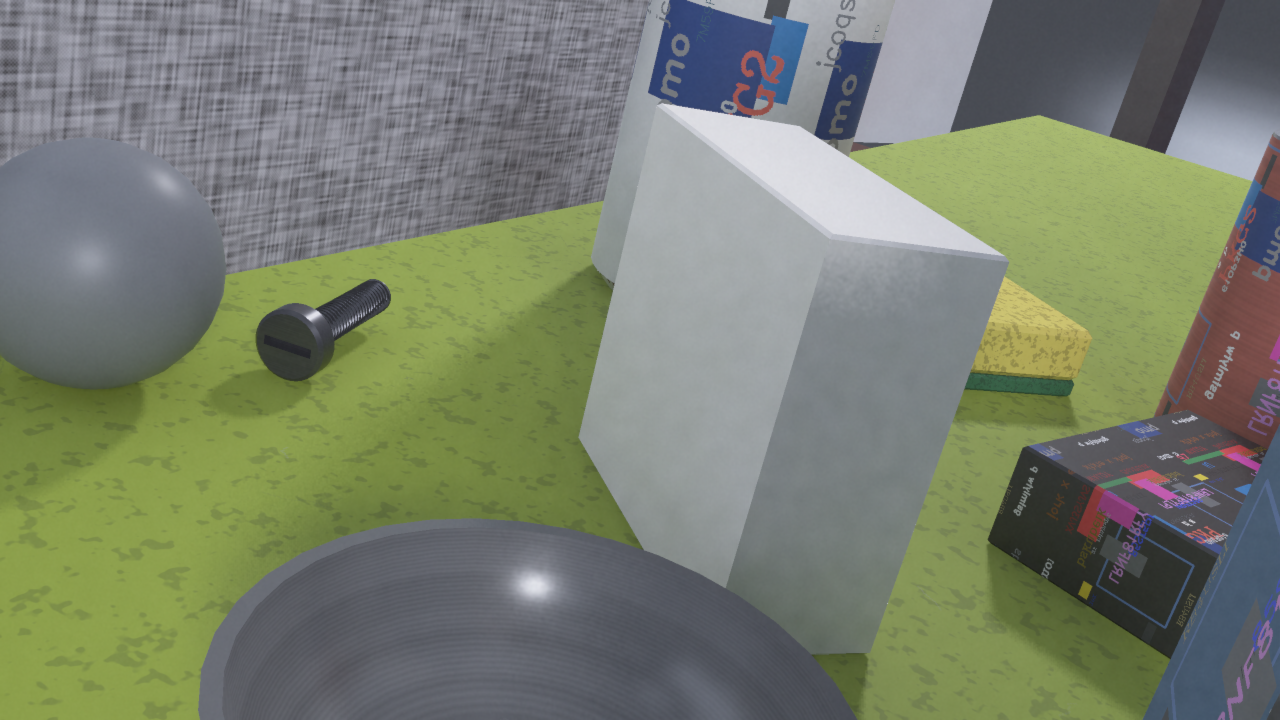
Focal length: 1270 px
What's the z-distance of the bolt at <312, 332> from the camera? 31.5 centimetres or so.
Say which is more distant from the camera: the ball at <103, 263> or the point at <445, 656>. My answer is the ball at <103, 263>.
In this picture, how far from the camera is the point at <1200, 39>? Its depth is about 236.5 centimetres.
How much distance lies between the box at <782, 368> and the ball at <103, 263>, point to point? Somewhere around 14.3 centimetres.
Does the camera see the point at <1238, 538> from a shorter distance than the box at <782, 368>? yes
